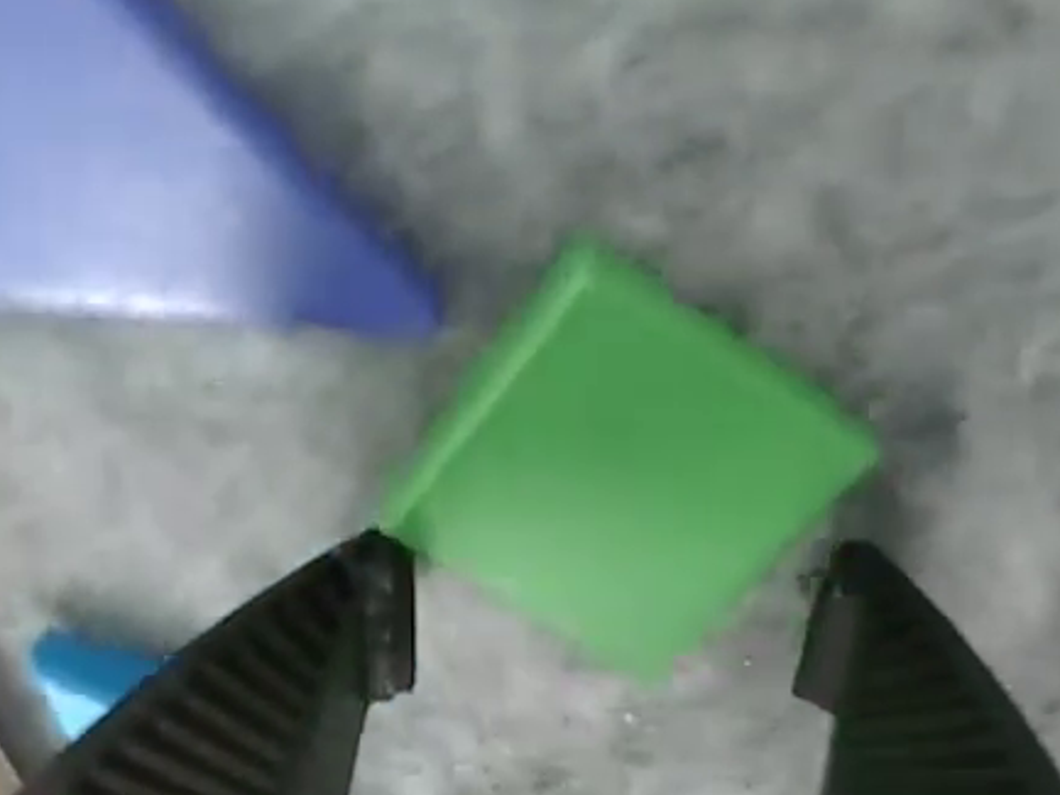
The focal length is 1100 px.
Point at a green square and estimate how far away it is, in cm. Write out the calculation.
Location: (640, 456)
Opposite edges: (466, 373), (767, 573)
Size in pixels = √((767 − 466)² + (573 − 373)²) = 361 px
True size ≈ 3.7 cm
Distance = focal length × true size / size in pixels = 1100 × 3.7 / 361 = 11.3 cm
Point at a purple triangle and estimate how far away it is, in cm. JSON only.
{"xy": [84, 160], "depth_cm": 9.4}
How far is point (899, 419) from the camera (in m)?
0.111
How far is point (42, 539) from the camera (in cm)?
12.2
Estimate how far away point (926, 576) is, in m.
0.119
